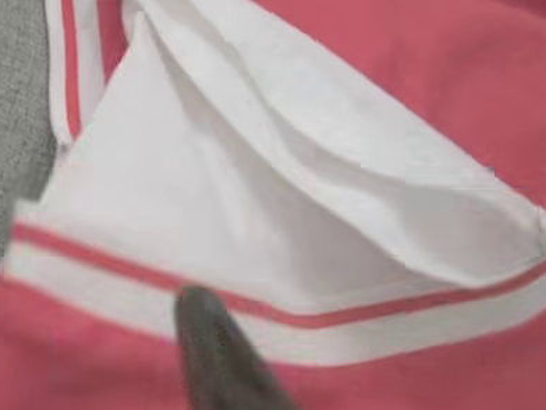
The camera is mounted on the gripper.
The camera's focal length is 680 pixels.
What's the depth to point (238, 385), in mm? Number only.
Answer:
87
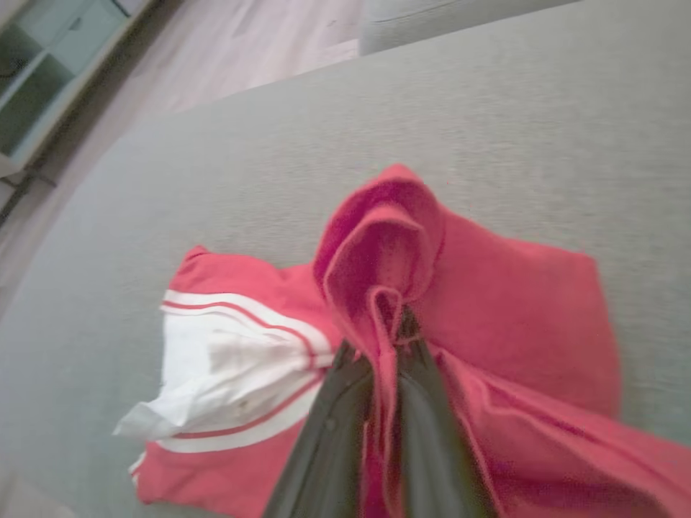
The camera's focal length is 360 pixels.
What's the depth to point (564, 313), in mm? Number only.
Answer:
144
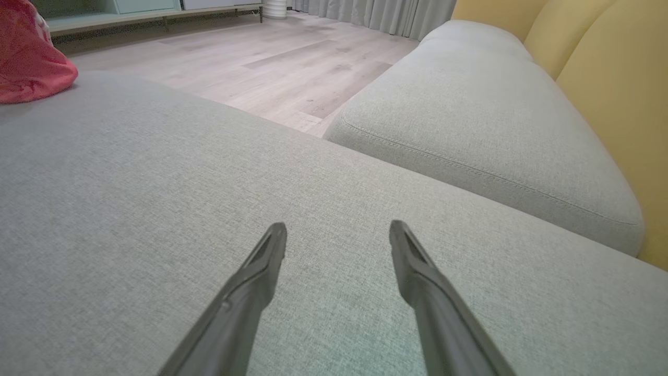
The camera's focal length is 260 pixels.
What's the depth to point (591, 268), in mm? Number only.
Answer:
220
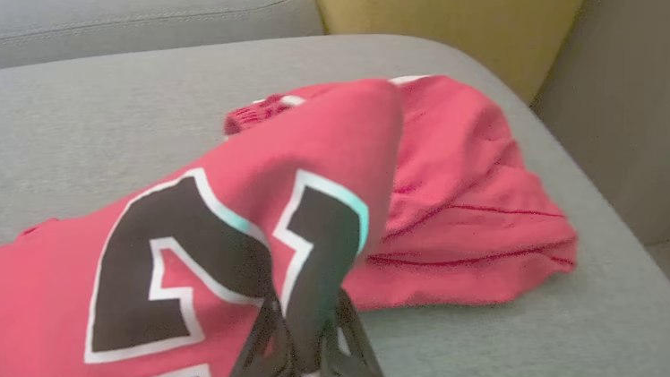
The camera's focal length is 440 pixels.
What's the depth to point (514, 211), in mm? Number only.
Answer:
235
